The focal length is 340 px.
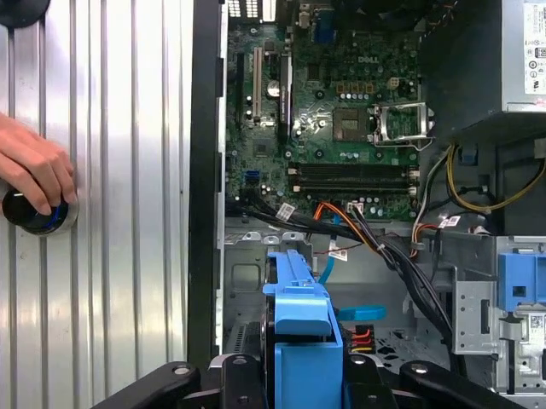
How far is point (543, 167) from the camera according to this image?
0.369 m

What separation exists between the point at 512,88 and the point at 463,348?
8.93 inches

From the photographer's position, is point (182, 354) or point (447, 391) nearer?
point (447, 391)

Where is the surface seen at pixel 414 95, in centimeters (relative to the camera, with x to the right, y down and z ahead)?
(18.3, -14.4, 42.9)

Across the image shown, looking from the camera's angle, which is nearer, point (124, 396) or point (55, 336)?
point (124, 396)

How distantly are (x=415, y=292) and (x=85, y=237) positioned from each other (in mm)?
401

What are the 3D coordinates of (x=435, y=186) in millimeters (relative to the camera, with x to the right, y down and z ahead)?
(214, -29, 439)

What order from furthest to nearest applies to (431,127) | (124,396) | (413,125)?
(413,125)
(431,127)
(124,396)

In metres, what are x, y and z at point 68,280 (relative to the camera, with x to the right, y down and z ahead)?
(-0.264, 0.095, 0.438)

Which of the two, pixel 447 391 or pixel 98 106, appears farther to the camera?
pixel 98 106

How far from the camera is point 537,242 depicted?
27.7 cm

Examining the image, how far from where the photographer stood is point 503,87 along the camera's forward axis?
0.289 meters

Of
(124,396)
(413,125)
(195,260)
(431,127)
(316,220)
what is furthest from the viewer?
(413,125)

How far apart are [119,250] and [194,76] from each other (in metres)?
0.275

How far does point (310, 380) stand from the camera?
0.341 ft

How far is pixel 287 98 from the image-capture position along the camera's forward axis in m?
0.356

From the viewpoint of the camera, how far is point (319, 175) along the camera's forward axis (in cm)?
41.5

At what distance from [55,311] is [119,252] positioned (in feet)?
0.374

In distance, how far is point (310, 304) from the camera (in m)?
0.110

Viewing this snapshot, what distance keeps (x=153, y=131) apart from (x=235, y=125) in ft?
0.361

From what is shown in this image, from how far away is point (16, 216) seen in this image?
1.274ft

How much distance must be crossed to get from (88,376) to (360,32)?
1.863 ft

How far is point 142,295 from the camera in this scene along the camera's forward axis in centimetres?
44.0
